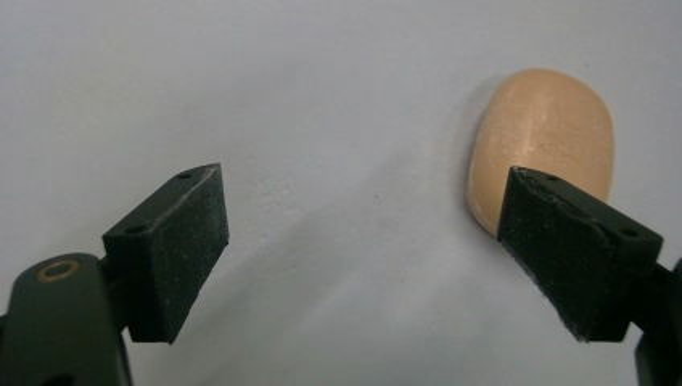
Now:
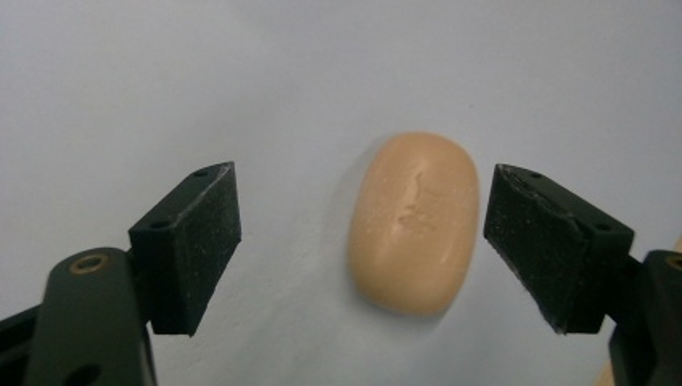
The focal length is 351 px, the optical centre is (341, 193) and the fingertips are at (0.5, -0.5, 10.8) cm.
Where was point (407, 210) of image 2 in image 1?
[548, 137]
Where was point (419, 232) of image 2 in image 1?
[561, 161]
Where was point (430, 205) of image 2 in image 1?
[571, 136]
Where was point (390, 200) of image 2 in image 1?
[527, 125]
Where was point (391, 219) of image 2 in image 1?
[531, 143]
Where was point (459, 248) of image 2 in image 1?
[600, 184]
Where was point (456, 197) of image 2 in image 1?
[597, 134]
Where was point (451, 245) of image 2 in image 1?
[593, 180]
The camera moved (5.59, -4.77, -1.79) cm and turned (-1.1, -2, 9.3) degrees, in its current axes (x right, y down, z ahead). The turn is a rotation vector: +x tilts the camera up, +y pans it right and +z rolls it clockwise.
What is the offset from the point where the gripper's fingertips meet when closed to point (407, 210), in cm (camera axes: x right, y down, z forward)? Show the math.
In image 1: (548, 137)
Lens distortion: small
Corrected for the turn = (548, 137) rotated by (1.1, 2, -9.3) degrees = (553, 94)
Shift in x = 553 - 407 = 146 px
Pixels from centre = 553 - 341 = 212 px
Depth = (focal length × move right - pixels from centre × move ahead) / shift = (351 × 5.59 - 212 × (-1.79)) / 146 = (1962.09 - (-379.48)) / 146 = 2341.57 / 146 = 16.0 cm
Right of the camera = (x - centre x) × depth / focal length = (407 - 341) × 16.0 / 351 = 3.0 cm
Down from the camera = (y - centre y) × depth / focal length = (210 - 193) × 16.0 / 351 = 0.8 cm
From the fingertips = (right, down, depth) - fingertips = (3.0, 0.8, 16.0) - (0.5, -0.5, 10.8) = (2.5, 1.3, 5.2) cm
Between the fingers? no
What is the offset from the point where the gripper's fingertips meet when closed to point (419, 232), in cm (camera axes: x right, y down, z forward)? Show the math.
In image 1: (561, 161)
Lens distortion: small
Corrected for the turn = (561, 161) rotated by (1.1, 2, -9.3) degrees = (570, 116)
Shift in x = 570 - 419 = 151 px
Pixels from centre = 570 - 341 = 229 px
Depth = (focal length × move right - pixels from centre × move ahead) / shift = (351 × 5.59 - 229 × (-1.79)) / 151 = (1962.09 - (-409.91)) / 151 = 2372 / 151 = 15.7 cm
Right of the camera = (x - centre x) × depth / focal length = (419 - 341) × 15.7 / 351 = 3.5 cm
Down from the camera = (y - centre y) × depth / focal length = (232 - 193) × 15.7 / 351 = 1.7 cm
From the fingertips = (right, down, depth) - fingertips = (3.5, 1.7, 15.7) - (0.5, -0.5, 10.8) = (3.0, 2.2, 4.9) cm
Between the fingers? no
